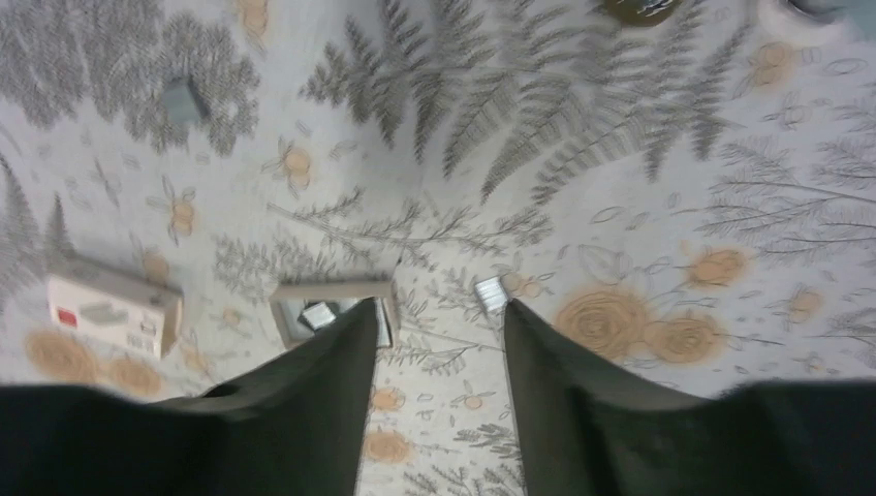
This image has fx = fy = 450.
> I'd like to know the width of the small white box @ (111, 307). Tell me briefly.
For the small white box @ (111, 307), the width is 3.3 cm.
